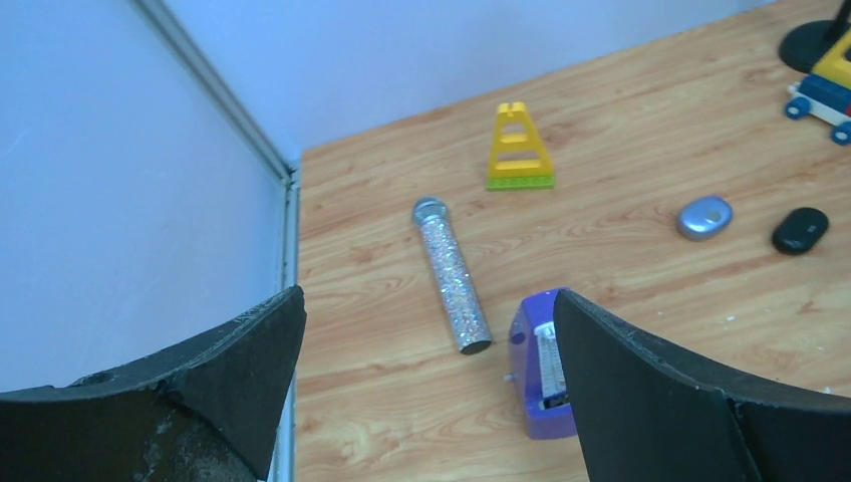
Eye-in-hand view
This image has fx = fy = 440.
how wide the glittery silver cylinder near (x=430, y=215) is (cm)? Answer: 4 centimetres.
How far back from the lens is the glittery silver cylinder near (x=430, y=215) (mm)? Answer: 599 millimetres.
